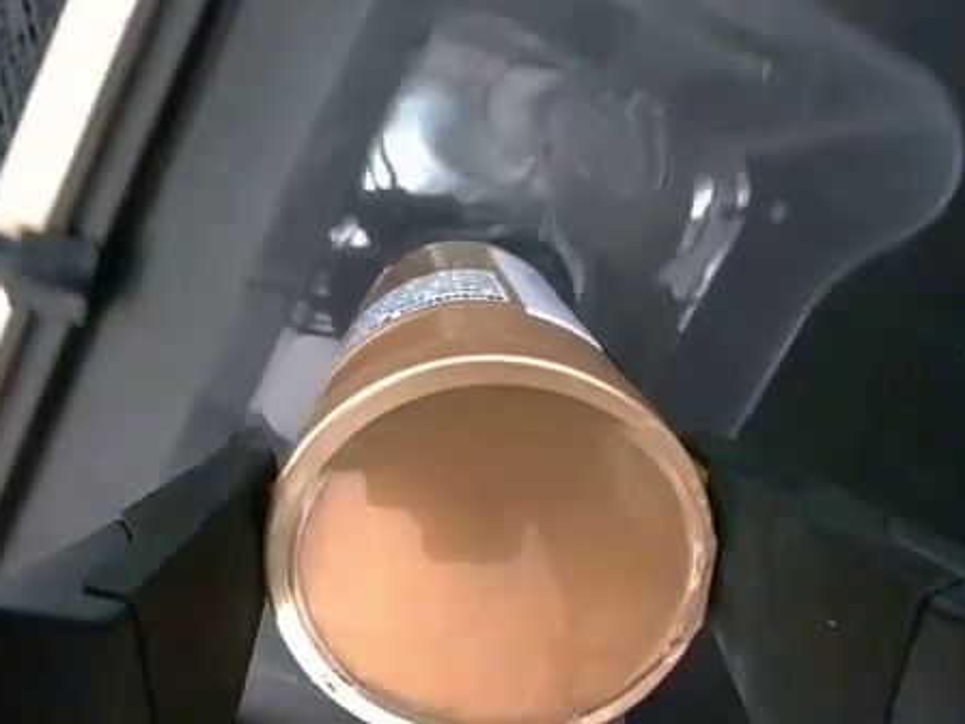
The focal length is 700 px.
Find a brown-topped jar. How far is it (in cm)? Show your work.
Location: (494, 544)
Edges: (300, 661), (631, 388)
Size in pixels = sqrt((631 - 300)**2 + (661 - 388)**2) = 429 px
Physical size ~ 5.8 cm
Depth = focal length * physical size / size in pixels = 700 * 5.8 / 429 = 9.5 cm
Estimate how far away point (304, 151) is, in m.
0.24
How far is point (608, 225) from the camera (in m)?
0.25
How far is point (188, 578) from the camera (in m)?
0.07
